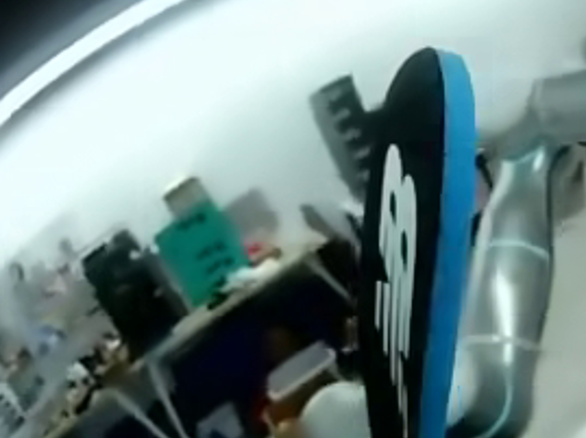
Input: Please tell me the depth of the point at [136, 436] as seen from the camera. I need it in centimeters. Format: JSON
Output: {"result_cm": 283.2}
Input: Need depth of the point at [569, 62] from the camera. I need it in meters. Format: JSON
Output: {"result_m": 3.220}
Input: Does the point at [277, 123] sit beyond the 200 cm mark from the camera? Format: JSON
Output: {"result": true}
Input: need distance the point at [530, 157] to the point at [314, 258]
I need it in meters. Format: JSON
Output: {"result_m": 2.167}
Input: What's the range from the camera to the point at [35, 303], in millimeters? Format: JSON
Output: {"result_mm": 2858}
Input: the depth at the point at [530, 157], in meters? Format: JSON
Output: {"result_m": 0.524}
